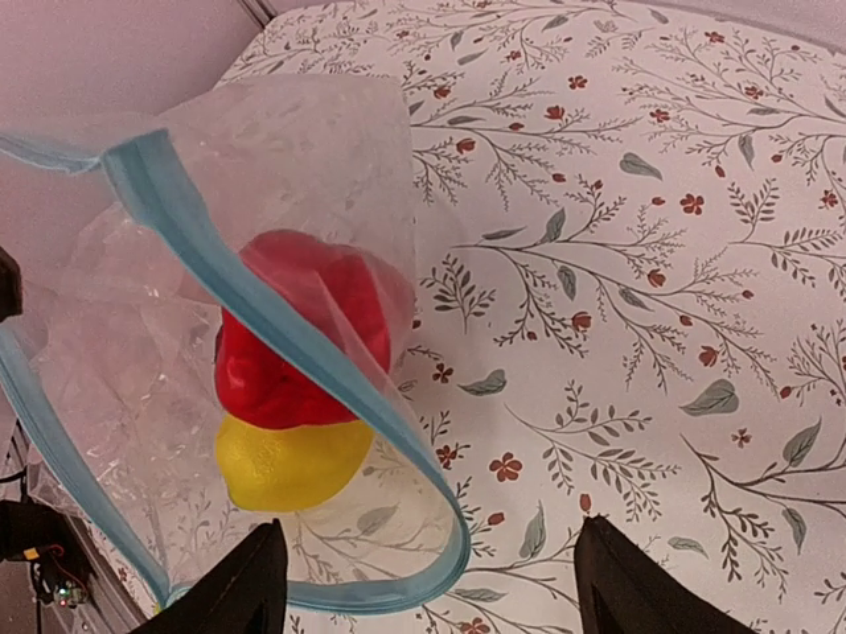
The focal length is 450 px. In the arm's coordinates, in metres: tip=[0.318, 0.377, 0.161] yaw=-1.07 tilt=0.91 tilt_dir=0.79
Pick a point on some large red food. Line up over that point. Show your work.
Large red food: at (271, 383)
Where the gripper would land: (528, 516)
Error right in the image: about -0.063 m
Error up in the image: about 0.049 m
Image right, in the arm's axes = (cos(yaw), sin(yaw)) = (cos(-1.07), sin(-1.07)) = (0.480, -0.877)
Image up, in the arm's axes = (-sin(yaw), cos(yaw)) = (0.877, 0.480)
Move = error right * image right + error up * image up = -0.063 * (0.480, -0.877) + 0.049 * (0.877, 0.480) = (0.013, 0.079) m
Target = tip + move = (0.318, 0.377) + (0.013, 0.079) = (0.331, 0.456) m
Length of the move = sqrt(0.013^2 + 0.079^2) = 0.080 m
Lined up before the move (within 0.02 m)? 0.080 >= 0.02, so no
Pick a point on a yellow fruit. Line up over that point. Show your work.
Yellow fruit: at (288, 469)
Where the gripper would land: (528, 516)
Error right in the image: about -0.081 m
Error up in the image: about 0.024 m
Image right, in the arm's axes = (cos(yaw), sin(yaw)) = (cos(-1.07), sin(-1.07)) = (0.480, -0.877)
Image up, in the arm's axes = (-sin(yaw), cos(yaw)) = (0.877, 0.480)
Move = error right * image right + error up * image up = -0.081 * (0.480, -0.877) + 0.024 * (0.877, 0.480) = (-0.018, 0.083) m
Target = tip + move = (0.318, 0.377) + (-0.018, 0.083) = (0.300, 0.460) m
Length of the move = sqrt((-0.018)^2 + 0.083^2) = 0.085 m
Lined up before the move (within 0.02 m)? 0.085 >= 0.02, so no
